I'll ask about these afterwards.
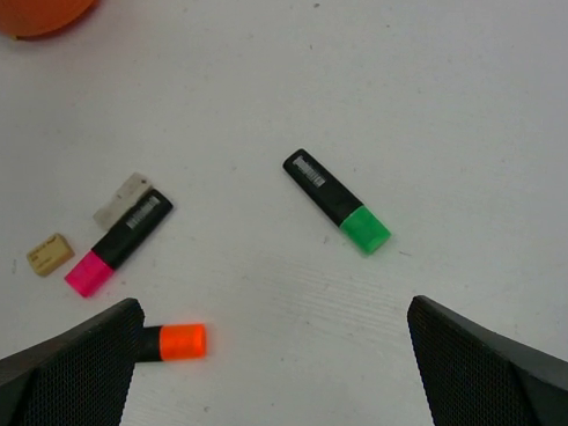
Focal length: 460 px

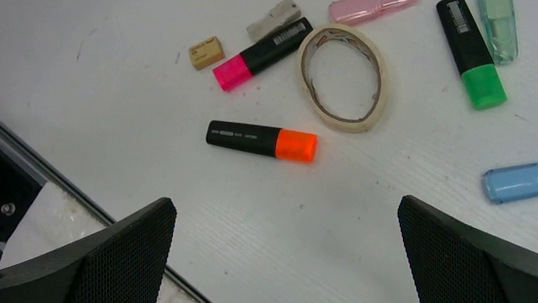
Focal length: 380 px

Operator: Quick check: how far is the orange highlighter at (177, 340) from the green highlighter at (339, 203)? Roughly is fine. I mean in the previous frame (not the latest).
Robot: Somewhere around 16 cm.
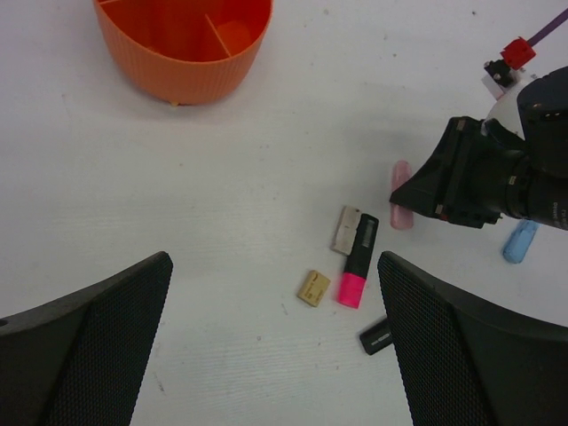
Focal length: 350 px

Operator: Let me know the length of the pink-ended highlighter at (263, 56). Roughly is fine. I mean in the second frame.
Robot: I'd put the pink-ended highlighter at (263, 56) at 10 cm.
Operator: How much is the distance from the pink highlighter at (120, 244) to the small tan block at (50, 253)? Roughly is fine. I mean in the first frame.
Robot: My estimate is 6 cm.
